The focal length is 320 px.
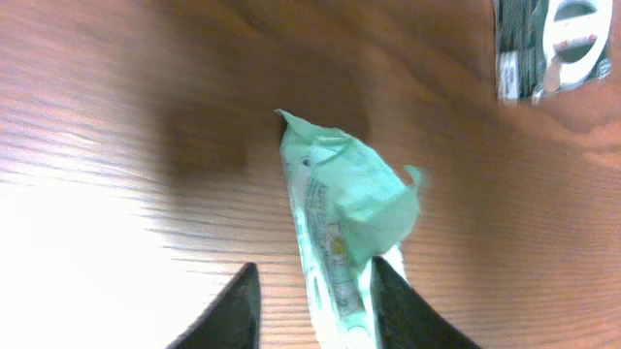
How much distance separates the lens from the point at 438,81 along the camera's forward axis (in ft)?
0.534

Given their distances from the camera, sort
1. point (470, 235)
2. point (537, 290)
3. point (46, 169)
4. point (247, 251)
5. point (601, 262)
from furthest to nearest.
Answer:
point (601, 262) > point (537, 290) > point (470, 235) > point (247, 251) > point (46, 169)

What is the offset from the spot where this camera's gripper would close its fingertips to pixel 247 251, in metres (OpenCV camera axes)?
(-0.026, -0.001, 0.041)

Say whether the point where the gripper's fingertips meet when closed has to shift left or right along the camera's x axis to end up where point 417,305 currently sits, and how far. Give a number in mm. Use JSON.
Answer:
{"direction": "right", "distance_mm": 23}

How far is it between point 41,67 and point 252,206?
0.085 meters

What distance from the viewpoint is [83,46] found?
10.1cm

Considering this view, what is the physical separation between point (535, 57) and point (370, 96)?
0.292ft

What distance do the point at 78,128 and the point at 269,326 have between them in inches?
4.44

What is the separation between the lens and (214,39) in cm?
11.7

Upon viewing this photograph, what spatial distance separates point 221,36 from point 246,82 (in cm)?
1.9

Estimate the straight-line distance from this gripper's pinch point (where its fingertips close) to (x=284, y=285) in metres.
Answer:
0.055

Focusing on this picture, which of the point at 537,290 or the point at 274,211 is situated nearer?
the point at 274,211

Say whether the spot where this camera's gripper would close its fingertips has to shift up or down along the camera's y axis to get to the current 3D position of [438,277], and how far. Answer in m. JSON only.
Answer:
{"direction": "down", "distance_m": 0.028}

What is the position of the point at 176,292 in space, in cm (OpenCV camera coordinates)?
(-5.3, 4.8, 12.7)

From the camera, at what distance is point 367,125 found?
0.491ft

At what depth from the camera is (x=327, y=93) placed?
0.456 feet

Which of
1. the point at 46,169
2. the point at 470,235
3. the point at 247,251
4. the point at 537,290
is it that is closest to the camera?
the point at 46,169

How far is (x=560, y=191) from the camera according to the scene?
224 millimetres

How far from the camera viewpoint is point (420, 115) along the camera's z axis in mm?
162

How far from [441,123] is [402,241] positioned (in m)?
0.067

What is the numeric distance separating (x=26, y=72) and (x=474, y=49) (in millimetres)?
195

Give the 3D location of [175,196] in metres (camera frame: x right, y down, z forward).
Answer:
(-0.051, 0.009, 0.120)

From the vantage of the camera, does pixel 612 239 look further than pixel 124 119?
Yes

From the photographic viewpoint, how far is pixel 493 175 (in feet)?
0.629

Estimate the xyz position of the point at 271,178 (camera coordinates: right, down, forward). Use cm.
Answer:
(-1.6, 0.3, 13.5)

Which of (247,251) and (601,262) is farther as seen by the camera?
(601,262)

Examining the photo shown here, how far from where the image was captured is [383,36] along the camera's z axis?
14.5cm
